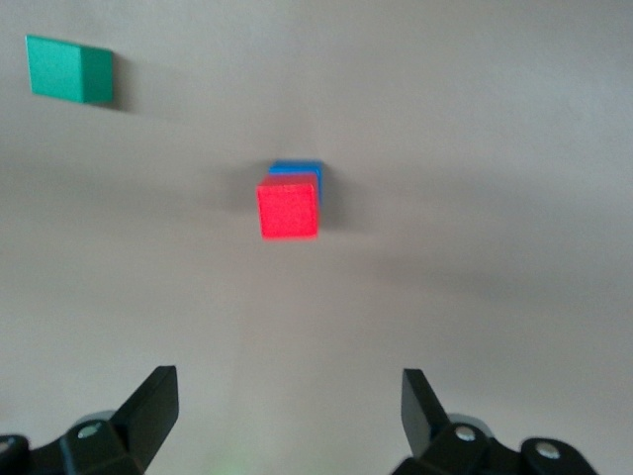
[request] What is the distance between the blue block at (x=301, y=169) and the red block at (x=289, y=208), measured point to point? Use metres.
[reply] It's about 0.068 metres.
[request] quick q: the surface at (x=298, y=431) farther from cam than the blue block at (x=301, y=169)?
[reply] Yes.
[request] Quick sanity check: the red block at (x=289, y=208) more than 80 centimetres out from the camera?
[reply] No.
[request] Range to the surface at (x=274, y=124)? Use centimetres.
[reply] It's 39.7 centimetres away.
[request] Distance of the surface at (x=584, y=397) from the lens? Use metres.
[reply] 0.510 metres from the camera.
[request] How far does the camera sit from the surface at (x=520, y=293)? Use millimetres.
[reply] Estimated at 456 millimetres.
